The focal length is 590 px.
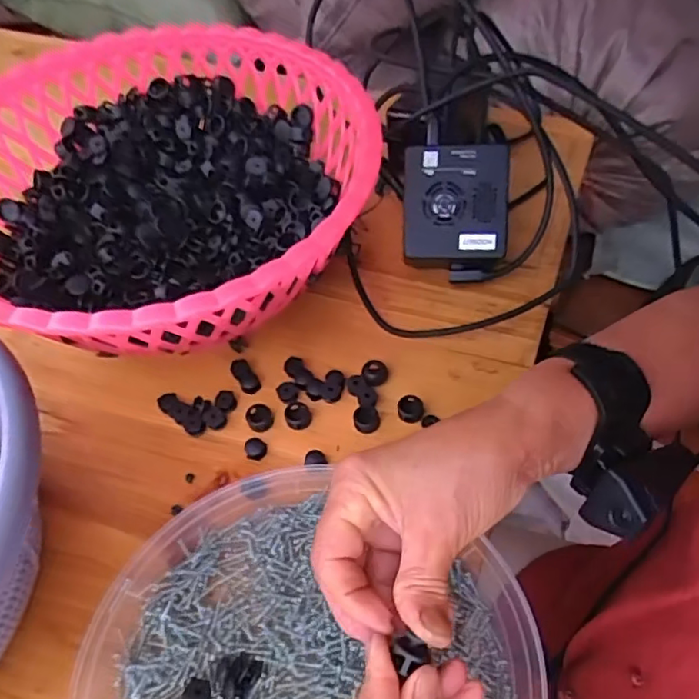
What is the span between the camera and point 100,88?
523 millimetres

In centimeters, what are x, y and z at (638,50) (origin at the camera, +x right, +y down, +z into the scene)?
(30.1, -29.9, 65.7)

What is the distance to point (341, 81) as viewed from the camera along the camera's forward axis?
0.461 meters

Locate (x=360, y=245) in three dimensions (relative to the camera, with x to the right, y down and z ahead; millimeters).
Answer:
(11, -78, 509)

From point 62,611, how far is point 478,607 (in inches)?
9.32

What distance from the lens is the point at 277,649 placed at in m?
0.297

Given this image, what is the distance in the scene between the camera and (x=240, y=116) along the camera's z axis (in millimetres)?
517

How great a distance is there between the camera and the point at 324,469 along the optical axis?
1.188 feet

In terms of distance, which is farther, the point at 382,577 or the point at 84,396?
the point at 84,396

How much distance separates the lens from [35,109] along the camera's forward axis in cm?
50.5

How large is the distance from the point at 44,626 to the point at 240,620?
11.4cm

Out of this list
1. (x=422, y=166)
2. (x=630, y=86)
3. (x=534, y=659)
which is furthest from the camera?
(x=630, y=86)

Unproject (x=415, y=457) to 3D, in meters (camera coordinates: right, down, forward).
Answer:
(0.029, 0.049, 0.253)

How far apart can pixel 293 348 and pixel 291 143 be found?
0.548 ft

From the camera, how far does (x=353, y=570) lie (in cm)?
24.6

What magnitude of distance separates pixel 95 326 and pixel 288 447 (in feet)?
0.442

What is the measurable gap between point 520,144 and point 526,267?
16.2 cm

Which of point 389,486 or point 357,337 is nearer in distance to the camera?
point 389,486

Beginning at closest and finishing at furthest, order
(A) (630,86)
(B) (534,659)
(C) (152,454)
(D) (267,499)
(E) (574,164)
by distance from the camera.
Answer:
(B) (534,659) → (D) (267,499) → (C) (152,454) → (E) (574,164) → (A) (630,86)

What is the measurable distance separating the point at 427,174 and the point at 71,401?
0.296 metres

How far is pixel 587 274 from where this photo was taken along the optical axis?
30.44 inches

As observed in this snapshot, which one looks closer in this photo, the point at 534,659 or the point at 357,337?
the point at 534,659

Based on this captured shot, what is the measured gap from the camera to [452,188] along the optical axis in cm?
43.9
